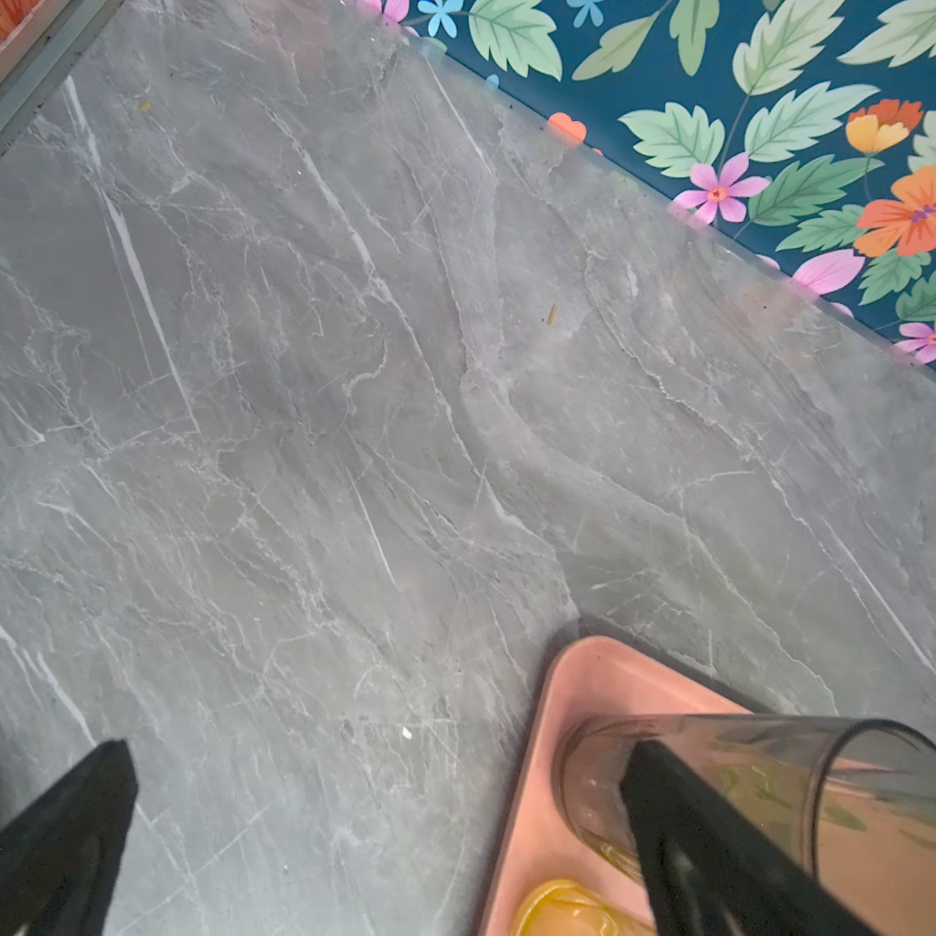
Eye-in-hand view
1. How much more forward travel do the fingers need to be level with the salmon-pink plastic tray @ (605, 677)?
Something like 14.9 cm.
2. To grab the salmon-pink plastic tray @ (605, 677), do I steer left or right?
Easy: right.
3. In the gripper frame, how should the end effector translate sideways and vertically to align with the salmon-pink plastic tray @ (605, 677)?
You'd move 11.9 cm right and 14.0 cm down.
